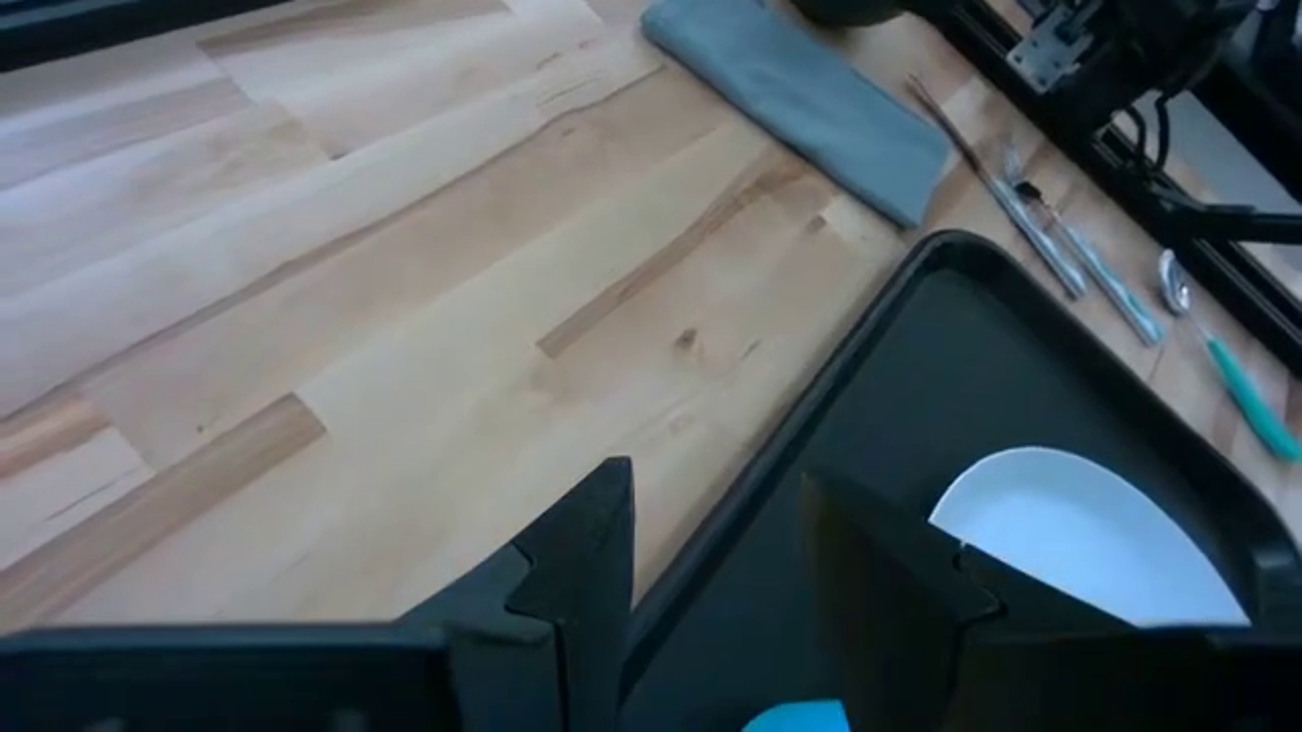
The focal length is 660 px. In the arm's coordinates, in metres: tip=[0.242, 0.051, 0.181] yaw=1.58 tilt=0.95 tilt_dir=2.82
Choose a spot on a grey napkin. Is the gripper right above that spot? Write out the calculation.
Grey napkin: pixel (784, 80)
Spot straight below the gripper: (488, 642)
Offset right in the picture ≈ 0.161 m
Offset up in the picture ≈ 0.392 m
Picture right, in the arm's axes = (cos(yaw), sin(yaw)) = (cos(1.58), sin(1.58)) = (-0.009, 1.000)
Picture up, in the arm's axes = (-sin(yaw), cos(yaw)) = (-1.000, -0.009)
Move = offset right * picture right + offset up * picture up = 0.161 * (-0.009, 1.000) + 0.392 * (-1.000, -0.009) = (-0.393, 0.157) m
New position = tip + move = (0.242, 0.051) + (-0.393, 0.157) = (-0.151, 0.208) m
Distance to move = sqrt((-0.393)^2 + 0.157^2) = 0.423 m
Lined up (within 0.02 m)? 0.423 >= 0.02, so no
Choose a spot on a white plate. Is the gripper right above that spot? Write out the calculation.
White plate: pixel (1038, 505)
Spot straight below the gripper: (488, 642)
Offset right in the picture ≈ 0.306 m
Offset up in the picture ≈ 0.088 m
Picture right, in the arm's axes = (cos(yaw), sin(yaw)) = (cos(1.58), sin(1.58)) = (-0.009, 1.000)
Picture up, in the arm's axes = (-sin(yaw), cos(yaw)) = (-1.000, -0.009)
Move = offset right * picture right + offset up * picture up = 0.306 * (-0.009, 1.000) + 0.088 * (-1.000, -0.009) = (-0.091, 0.305) m
New position = tip + move = (0.242, 0.051) + (-0.091, 0.305) = (0.151, 0.356) m
Distance to move = sqrt((-0.091)^2 + 0.305^2) = 0.318 m
Lined up (within 0.02 m)? 0.318 >= 0.02, so no
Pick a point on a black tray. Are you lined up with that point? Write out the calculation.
Black tray: pixel (969, 375)
Spot straight below the gripper: (488, 642)
Offset right in the picture ≈ 0.285 m
Offset up in the picture ≈ 0.174 m
Picture right, in the arm's axes = (cos(yaw), sin(yaw)) = (cos(1.58), sin(1.58)) = (-0.009, 1.000)
Picture up, in the arm's axes = (-sin(yaw), cos(yaw)) = (-1.000, -0.009)
Move = offset right * picture right + offset up * picture up = 0.285 * (-0.009, 1.000) + 0.174 * (-1.000, -0.009) = (-0.177, 0.283) m
New position = tip + move = (0.242, 0.051) + (-0.177, 0.283) = (0.065, 0.334) m
Distance to move = sqrt((-0.177)^2 + 0.283^2) = 0.334 m
Lined up (within 0.02 m)? 0.334 >= 0.02, so no
